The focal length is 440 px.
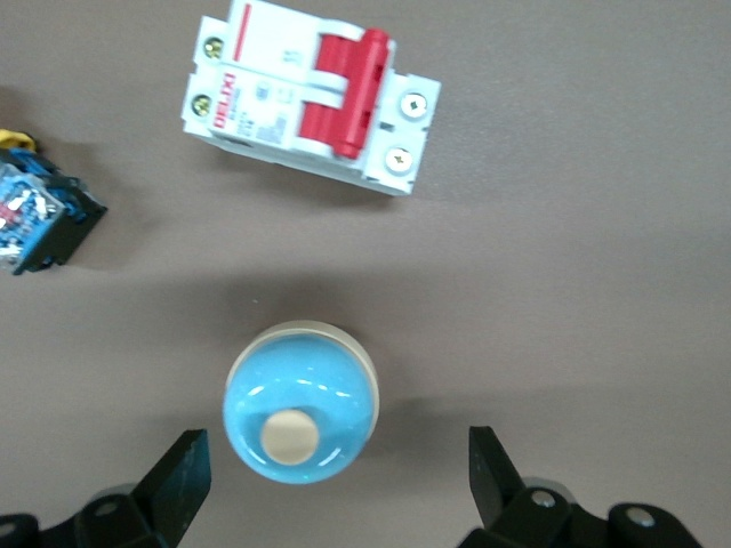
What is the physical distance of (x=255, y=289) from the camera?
186 millimetres

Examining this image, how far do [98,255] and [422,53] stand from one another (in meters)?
0.156

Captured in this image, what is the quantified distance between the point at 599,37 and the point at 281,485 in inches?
9.13

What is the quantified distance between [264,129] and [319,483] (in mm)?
156

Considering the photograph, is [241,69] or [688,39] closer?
[241,69]

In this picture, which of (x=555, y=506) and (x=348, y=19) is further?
(x=348, y=19)

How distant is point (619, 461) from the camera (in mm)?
197

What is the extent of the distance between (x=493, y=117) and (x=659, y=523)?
14.4cm

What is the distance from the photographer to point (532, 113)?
17.7cm

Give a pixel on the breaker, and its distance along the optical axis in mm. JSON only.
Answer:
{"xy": [311, 98], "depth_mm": 113}

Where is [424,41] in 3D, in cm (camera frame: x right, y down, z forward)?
(2.2, -9.3, 17.3)

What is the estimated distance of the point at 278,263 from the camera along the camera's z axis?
0.185 metres

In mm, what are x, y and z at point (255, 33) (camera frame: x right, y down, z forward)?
(-29, -63, 113)

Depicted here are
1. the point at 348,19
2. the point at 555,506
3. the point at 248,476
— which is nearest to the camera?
the point at 555,506

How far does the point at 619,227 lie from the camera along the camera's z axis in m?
0.183

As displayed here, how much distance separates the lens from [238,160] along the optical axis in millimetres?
179

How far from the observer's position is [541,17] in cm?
17.3

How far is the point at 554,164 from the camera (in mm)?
180
